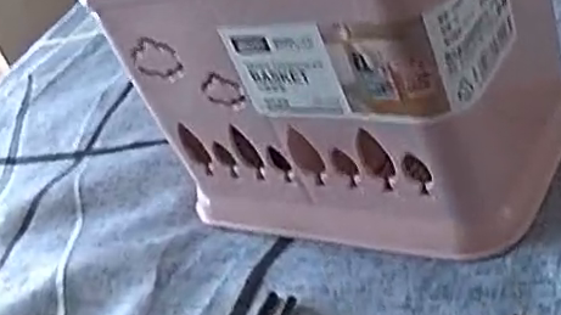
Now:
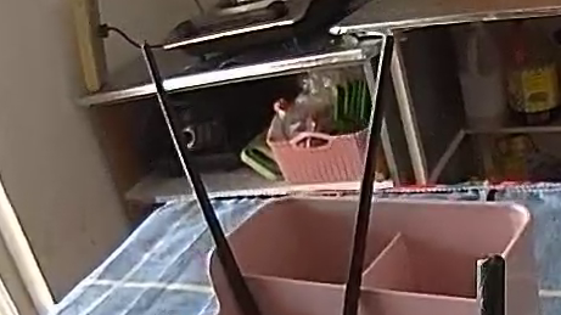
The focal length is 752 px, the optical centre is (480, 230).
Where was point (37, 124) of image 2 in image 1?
out of view
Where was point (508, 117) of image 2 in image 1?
out of view
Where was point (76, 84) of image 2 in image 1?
out of view
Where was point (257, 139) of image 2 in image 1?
out of view
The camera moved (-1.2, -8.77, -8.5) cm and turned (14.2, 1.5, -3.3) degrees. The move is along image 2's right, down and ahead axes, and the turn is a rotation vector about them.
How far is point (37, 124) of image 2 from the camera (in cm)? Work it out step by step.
In image 1: out of view, so can't triangulate
Estimated depth ≈ 133.6 cm
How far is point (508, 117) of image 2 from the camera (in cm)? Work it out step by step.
In image 1: out of view, so can't triangulate
Estimated depth ≈ 162.0 cm
